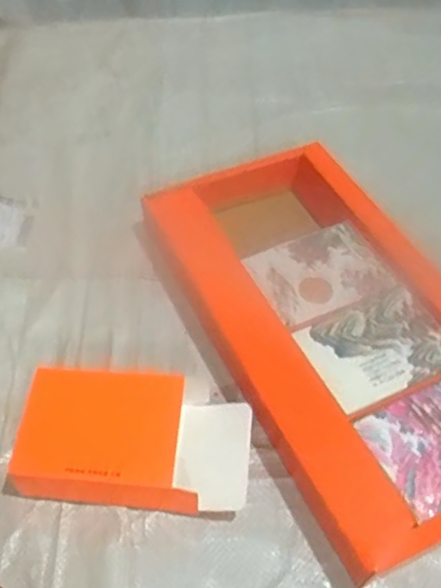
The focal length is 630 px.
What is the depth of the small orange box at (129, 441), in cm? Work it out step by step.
Edge pixels: (18, 425), (250, 452)
Real size ≈ 19.4 cm
Size in pixels = √((250 − 18)² + (452 − 425)²) = 234 px
Depth = focal length × real size ÷ size in pixels = 630 × 19.4 ÷ 234 = 52.2 cm
